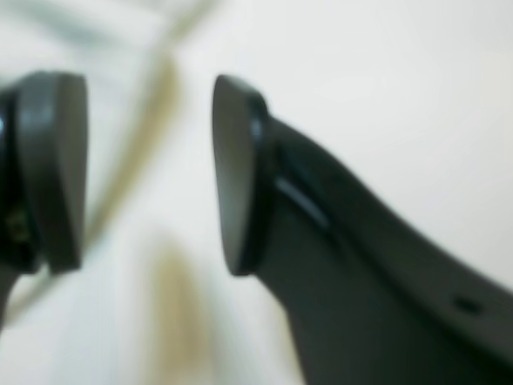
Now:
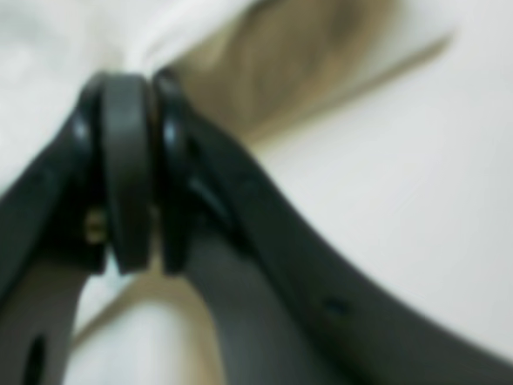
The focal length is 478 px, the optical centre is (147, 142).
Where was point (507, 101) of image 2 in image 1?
[301, 87]
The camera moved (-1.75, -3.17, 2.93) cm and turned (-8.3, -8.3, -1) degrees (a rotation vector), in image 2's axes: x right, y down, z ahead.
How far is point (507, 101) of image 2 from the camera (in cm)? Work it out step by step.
In image 1: (301, 87)
Lens distortion: small
With the camera's turn undone = (301, 87) rotated by (8.3, 8.3, 1) degrees = (389, 13)
Shift in x = 389 − 507 = -118 px
Pixels from centre = 389 − 147 = 242 px
Depth = (focal length × move right − pixels from centre × move ahead) / shift = (478 × (-1.75) − 242 × 2.93) / (-118) = (-836.5 − 709.06) / (-118) = -1545.56 / (-118) = 13.1 cm
